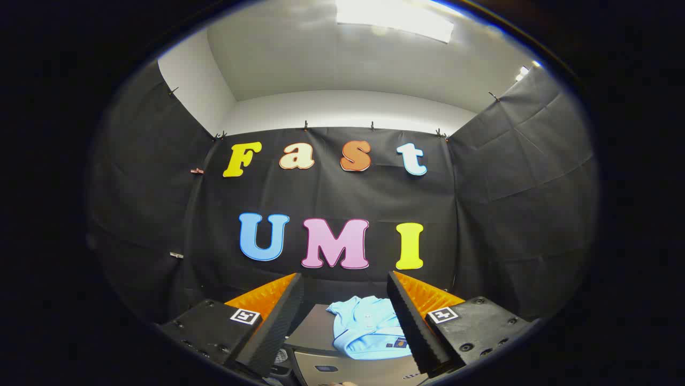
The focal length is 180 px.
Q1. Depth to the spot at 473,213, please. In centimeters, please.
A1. 83.6 centimeters

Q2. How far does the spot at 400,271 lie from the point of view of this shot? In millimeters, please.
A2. 819 millimeters

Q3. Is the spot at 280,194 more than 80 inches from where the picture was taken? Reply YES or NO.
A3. NO

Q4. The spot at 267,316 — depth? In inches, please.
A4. 2.7 inches

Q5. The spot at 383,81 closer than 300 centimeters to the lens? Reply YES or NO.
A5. YES

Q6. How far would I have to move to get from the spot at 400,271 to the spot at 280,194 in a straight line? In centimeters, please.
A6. 83.3 centimeters

